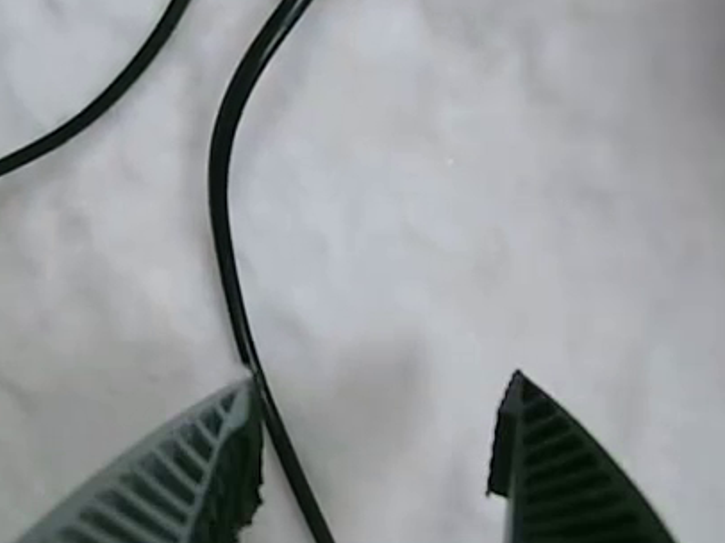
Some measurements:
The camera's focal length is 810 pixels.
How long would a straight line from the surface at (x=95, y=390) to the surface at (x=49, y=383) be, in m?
0.009 m

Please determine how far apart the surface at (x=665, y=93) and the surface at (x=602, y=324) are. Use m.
0.037 m

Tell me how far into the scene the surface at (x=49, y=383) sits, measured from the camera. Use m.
0.144 m

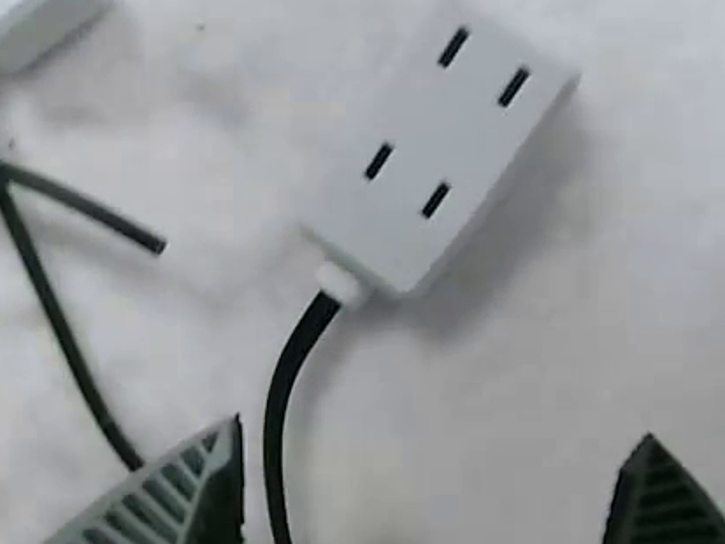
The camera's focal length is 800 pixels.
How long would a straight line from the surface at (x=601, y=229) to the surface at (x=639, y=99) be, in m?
0.023 m

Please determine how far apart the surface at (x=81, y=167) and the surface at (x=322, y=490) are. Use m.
0.080 m

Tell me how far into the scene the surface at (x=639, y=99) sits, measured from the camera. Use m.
0.144 m

